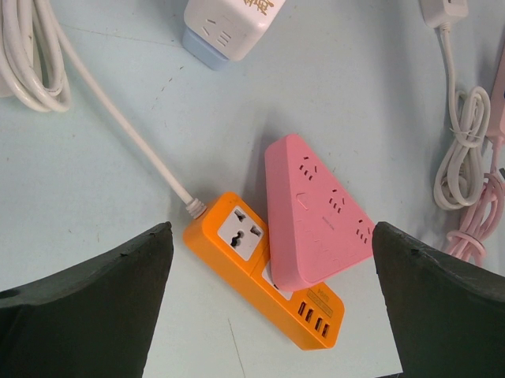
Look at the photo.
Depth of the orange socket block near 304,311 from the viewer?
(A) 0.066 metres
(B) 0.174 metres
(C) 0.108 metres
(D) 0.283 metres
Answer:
D
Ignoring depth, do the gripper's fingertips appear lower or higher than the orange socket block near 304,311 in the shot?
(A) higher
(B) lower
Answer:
A
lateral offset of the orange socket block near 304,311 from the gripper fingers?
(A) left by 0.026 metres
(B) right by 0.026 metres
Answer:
B
